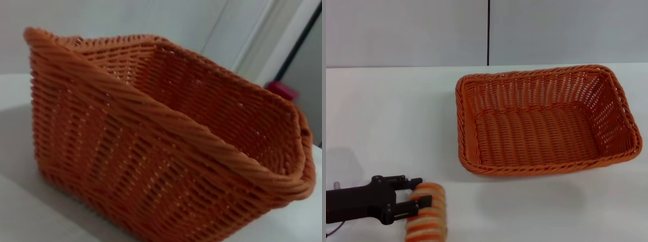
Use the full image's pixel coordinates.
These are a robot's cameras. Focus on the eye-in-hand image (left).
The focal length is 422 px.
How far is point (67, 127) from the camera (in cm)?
28.0
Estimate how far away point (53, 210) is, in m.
0.296
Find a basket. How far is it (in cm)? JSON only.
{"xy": [173, 151], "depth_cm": 24.5}
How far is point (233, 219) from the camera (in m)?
0.257
